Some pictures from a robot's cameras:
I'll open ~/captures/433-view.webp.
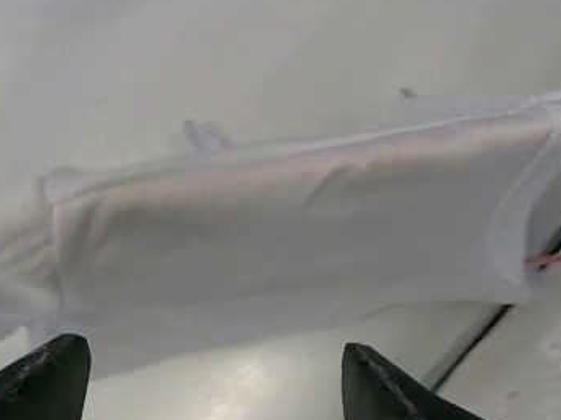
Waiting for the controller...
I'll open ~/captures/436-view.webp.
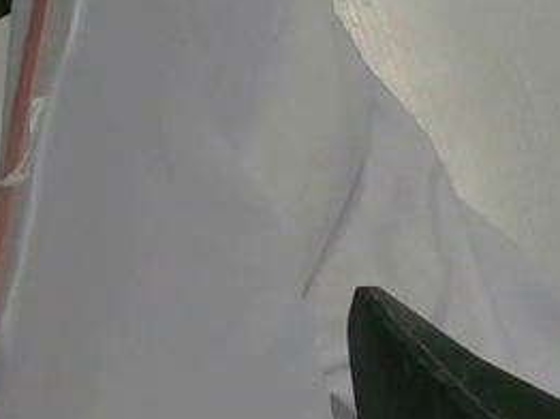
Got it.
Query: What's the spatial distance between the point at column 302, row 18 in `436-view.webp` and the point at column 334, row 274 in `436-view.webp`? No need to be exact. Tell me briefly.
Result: Somewhere around 15 cm.
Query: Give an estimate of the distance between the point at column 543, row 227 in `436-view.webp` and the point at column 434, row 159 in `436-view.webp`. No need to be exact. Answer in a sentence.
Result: They're about 7 cm apart.
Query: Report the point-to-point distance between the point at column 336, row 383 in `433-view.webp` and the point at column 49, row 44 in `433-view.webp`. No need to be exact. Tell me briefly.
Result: Just about 42 cm.
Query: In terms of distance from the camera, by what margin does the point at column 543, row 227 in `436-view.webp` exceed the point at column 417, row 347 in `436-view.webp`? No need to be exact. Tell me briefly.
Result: by 35 cm
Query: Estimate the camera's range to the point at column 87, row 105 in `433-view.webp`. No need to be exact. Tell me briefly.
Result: Depth: 60 cm.
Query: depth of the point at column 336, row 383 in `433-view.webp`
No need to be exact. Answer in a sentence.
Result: I'd estimate 51 cm.
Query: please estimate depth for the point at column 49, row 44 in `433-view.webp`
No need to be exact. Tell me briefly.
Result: Roughly 62 cm.
